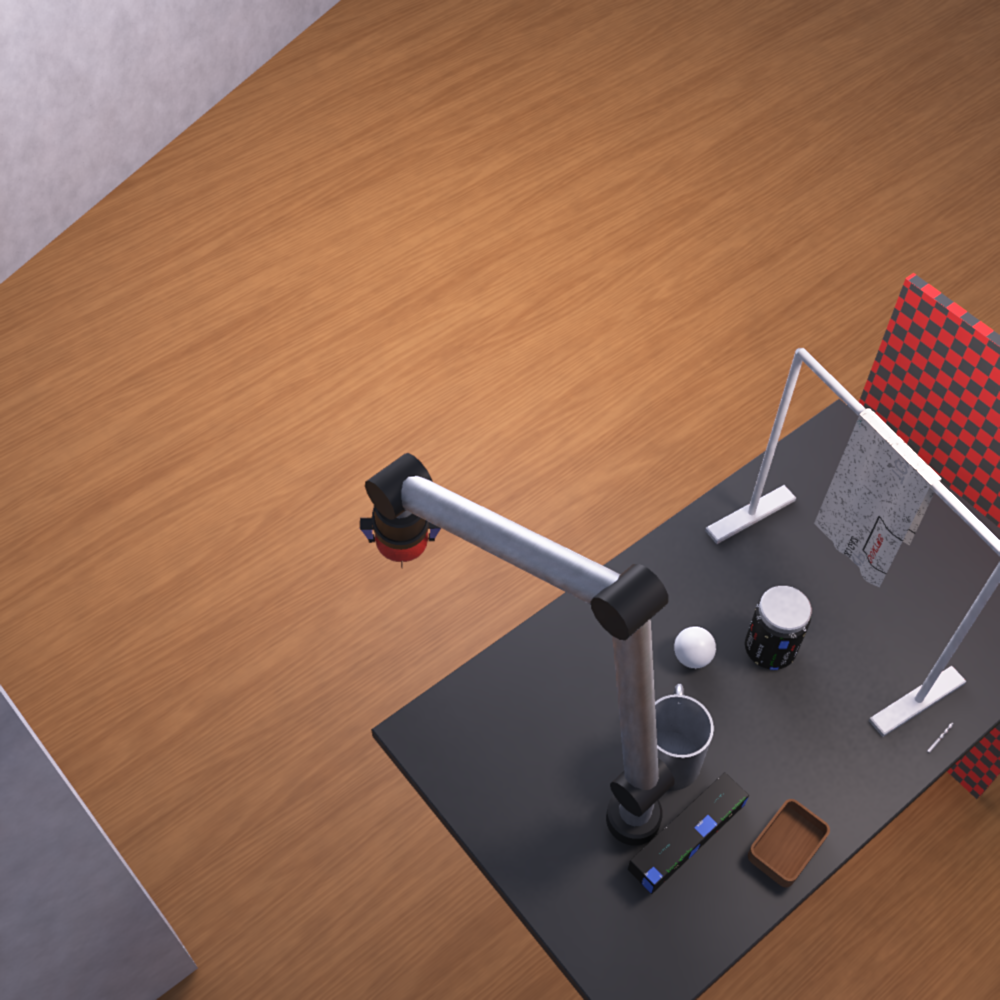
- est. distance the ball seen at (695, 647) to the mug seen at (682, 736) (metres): 0.13
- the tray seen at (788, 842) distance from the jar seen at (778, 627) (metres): 0.29
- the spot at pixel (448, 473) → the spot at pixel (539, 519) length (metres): 0.26
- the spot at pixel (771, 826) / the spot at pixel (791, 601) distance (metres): 0.31
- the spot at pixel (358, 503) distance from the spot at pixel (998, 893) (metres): 1.66
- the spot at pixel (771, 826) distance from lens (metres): 1.70
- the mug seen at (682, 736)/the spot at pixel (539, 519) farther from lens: spot at pixel (539, 519)
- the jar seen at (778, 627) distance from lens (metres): 1.75
